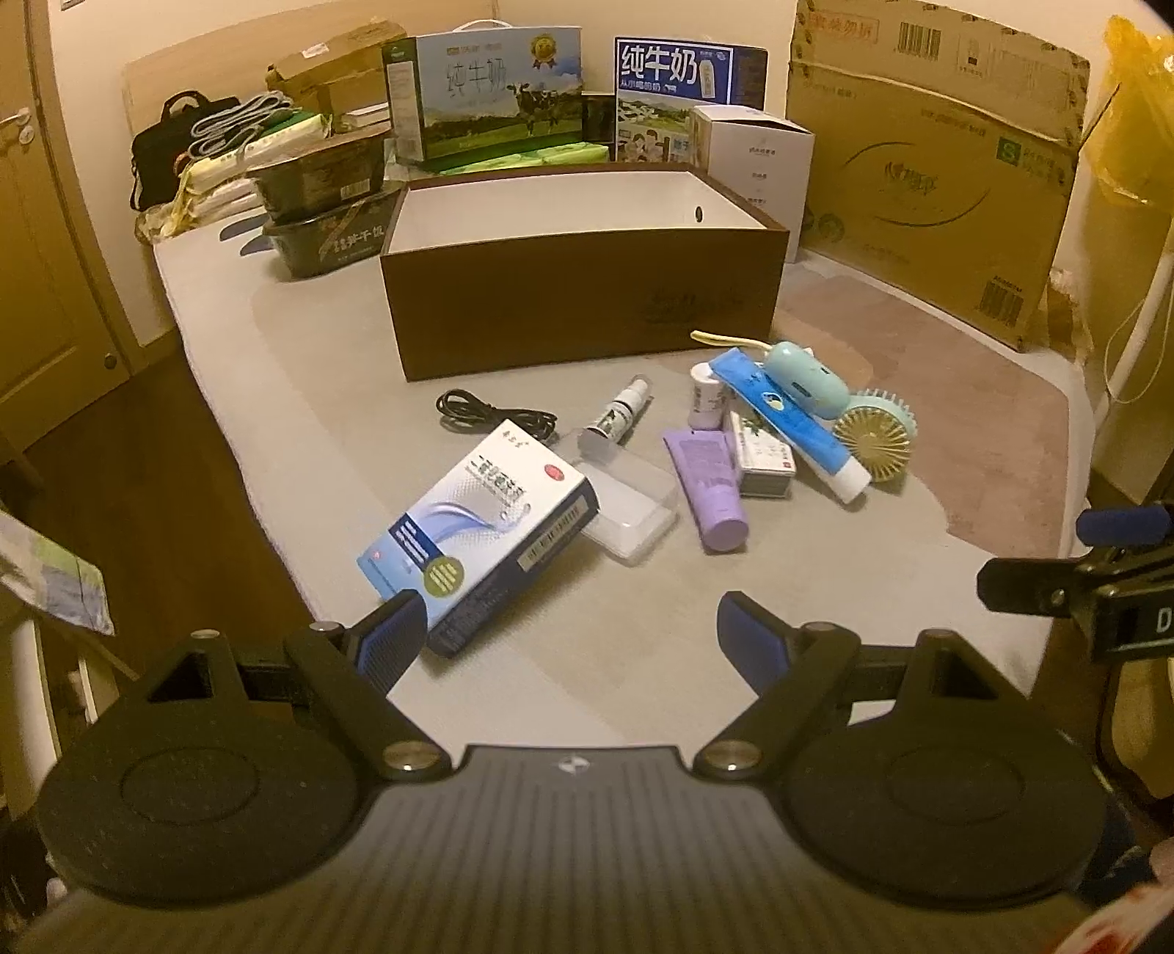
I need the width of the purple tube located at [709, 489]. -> 3.5 cm
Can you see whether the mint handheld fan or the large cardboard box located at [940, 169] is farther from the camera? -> The large cardboard box
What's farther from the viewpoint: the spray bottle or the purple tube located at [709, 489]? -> The spray bottle
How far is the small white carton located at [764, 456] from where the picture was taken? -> 35.1 cm
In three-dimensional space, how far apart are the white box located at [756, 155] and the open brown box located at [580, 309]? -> 33.9 cm
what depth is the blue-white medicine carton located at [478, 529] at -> 27.4 cm
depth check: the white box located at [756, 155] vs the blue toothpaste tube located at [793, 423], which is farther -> The white box
